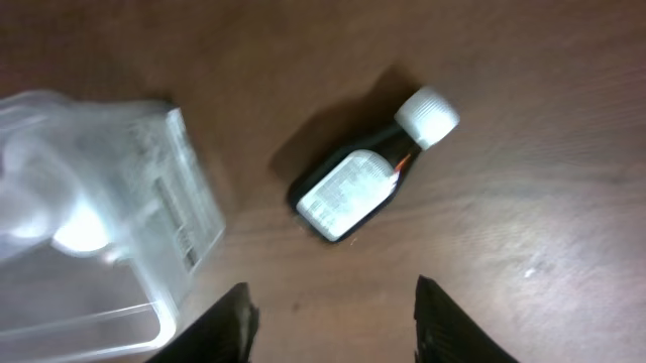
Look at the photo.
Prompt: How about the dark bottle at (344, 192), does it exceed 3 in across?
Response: no

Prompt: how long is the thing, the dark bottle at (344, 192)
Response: around 11.0 cm

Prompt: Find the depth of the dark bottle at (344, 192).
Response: It's 19.9 cm away.

